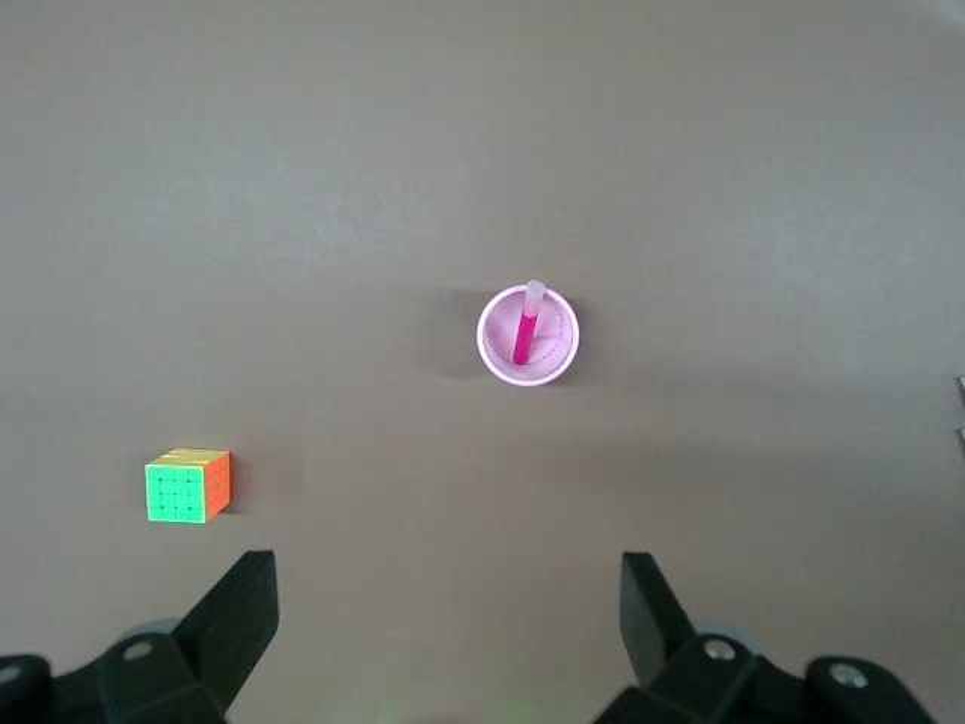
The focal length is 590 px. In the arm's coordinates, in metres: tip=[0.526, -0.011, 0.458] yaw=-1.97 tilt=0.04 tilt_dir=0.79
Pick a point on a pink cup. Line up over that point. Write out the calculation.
Pink cup: at (537, 373)
Where the gripper would land: (494, 395)
Offset right in the picture ≈ 0.043 m
Offset up in the picture ≈ 0.027 m
Picture right, in the arm's axes = (cos(yaw), sin(yaw)) = (cos(-1.97), sin(-1.97)) = (-0.389, -0.921)
Picture up, in the arm's axes = (-sin(yaw), cos(yaw)) = (0.921, -0.389)
Move = offset right * picture right + offset up * picture up = 0.043 * (-0.389, -0.921) + 0.027 * (0.921, -0.389) = (0.008, -0.050) m
New position = tip + move = (0.526, -0.011) + (0.008, -0.050) = (0.534, -0.061) m
Distance to move = sqrt(0.008^2 + (-0.050)^2) = 0.051 m
Lined up before the move (within 0.02 m)? 0.051 >= 0.02, so no
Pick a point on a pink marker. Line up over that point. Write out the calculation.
Pink marker: at (534, 290)
Where the gripper would land: (494, 395)
Offset right in the picture ≈ 0.039 m
Offset up in the picture ≈ 0.103 m
Picture right, in the arm's axes = (cos(yaw), sin(yaw)) = (cos(-1.97), sin(-1.97)) = (-0.389, -0.921)
Picture up, in the arm's axes = (-sin(yaw), cos(yaw)) = (0.921, -0.389)
Move = offset right * picture right + offset up * picture up = 0.039 * (-0.389, -0.921) + 0.103 * (0.921, -0.389) = (0.080, -0.076) m
New position = tip + move = (0.526, -0.011) + (0.080, -0.076) = (0.606, -0.087) m
Distance to move = sqrt(0.080^2 + (-0.076)^2) = 0.110 m
Lined up before the move (within 0.02 m)? 0.110 >= 0.02, so no
